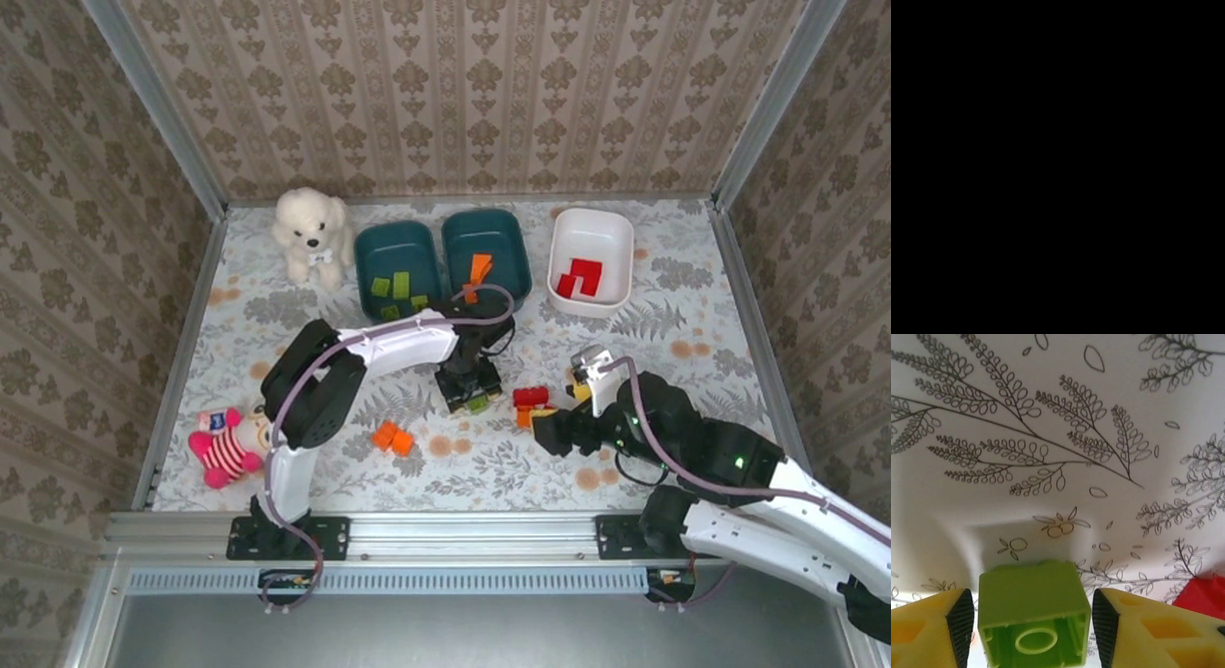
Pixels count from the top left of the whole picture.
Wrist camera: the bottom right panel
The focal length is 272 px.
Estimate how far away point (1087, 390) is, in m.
0.066
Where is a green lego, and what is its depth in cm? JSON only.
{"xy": [1032, 613], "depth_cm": 7.6}
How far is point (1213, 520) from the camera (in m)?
0.095
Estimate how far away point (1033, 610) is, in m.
0.077
